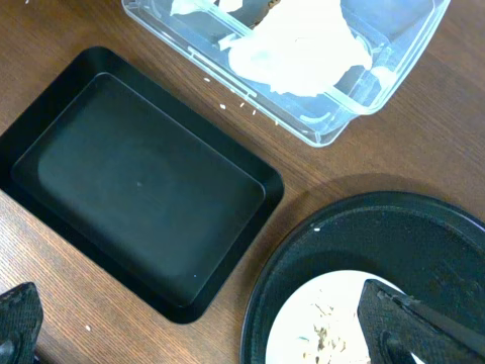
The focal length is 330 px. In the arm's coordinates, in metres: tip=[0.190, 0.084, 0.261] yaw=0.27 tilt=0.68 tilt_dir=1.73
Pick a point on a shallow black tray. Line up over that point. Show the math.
Shallow black tray: pixel (158, 196)
Spot straight below the gripper: (179, 267)
Error right in the image: about -0.025 m
Error up in the image: about 0.078 m
Image right, in the arm's axes = (cos(yaw), sin(yaw)) = (cos(0.27), sin(0.27)) = (0.964, 0.267)
Image up, in the arm's axes = (-sin(yaw), cos(yaw)) = (-0.267, 0.964)
Move = error right * image right + error up * image up = -0.025 * (0.964, 0.267) + 0.078 * (-0.267, 0.964) = (-0.045, 0.069) m
New position = tip + move = (0.190, 0.084) + (-0.045, 0.069) = (0.145, 0.153) m
Distance to move = sqrt((-0.045)^2 + 0.069^2) = 0.082 m
Lined up to begin with (within 0.02 m)? 0.082 >= 0.02, so no
